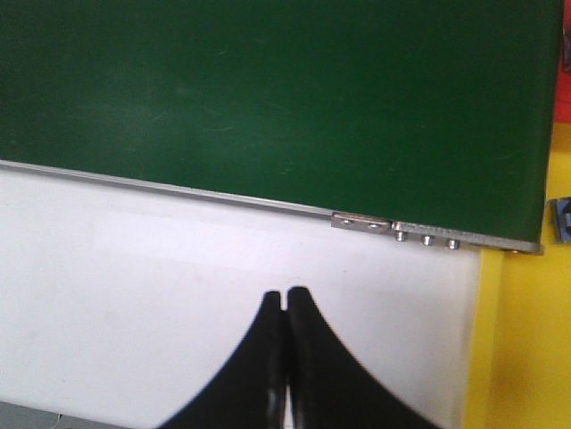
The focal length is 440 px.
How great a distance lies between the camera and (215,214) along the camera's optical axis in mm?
319

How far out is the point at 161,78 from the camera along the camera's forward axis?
0.847 ft

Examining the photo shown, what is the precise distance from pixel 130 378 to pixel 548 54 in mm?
330

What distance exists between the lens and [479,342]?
269mm

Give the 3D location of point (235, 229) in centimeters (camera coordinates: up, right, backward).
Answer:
(-1.8, -3.4, -31.6)

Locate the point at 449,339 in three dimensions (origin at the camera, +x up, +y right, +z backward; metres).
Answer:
(-0.089, 0.110, -0.293)

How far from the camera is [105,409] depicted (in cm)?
30.7

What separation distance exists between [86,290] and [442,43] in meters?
0.285

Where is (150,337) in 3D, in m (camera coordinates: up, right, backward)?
(-0.093, -0.093, -0.310)

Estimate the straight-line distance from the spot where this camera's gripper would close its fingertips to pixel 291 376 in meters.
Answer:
0.024

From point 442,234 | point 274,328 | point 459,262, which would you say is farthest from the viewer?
point 459,262

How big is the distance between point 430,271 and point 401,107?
0.389 ft

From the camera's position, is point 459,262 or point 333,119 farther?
point 459,262

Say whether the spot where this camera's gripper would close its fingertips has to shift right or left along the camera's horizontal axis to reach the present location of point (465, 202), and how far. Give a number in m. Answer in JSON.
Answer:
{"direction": "right", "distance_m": 0.095}

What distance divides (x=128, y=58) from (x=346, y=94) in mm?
130

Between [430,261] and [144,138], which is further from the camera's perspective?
[430,261]

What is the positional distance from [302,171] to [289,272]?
0.092m

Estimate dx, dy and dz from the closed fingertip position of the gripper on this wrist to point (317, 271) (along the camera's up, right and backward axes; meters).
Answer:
(-0.015, 0.021, -0.191)

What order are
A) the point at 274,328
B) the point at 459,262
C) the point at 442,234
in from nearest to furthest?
the point at 274,328 < the point at 442,234 < the point at 459,262

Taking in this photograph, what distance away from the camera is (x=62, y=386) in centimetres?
31.1

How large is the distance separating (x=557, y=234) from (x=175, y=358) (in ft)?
0.876

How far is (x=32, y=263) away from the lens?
0.324 m

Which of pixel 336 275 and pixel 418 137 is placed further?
pixel 336 275

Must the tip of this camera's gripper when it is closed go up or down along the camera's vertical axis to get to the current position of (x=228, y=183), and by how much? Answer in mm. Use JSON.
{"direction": "up", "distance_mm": 43}

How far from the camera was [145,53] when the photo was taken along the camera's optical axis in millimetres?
260

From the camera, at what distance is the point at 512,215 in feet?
0.769

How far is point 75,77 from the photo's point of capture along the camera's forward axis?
0.863 ft
